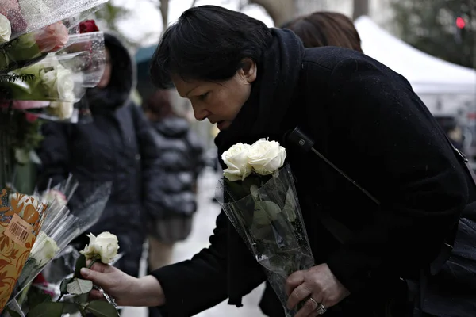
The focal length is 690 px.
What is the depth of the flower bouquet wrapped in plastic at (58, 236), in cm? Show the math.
Edge pixels: (110, 181), (9, 301)
Real size ≈ 44.8 cm
Size in pixels = sqrt((110 - 9)^2 + (301 - 181)^2) = 157 px
Depth = focal length * real size / size in pixels = 690 * 44.8 / 157 = 196.9 cm
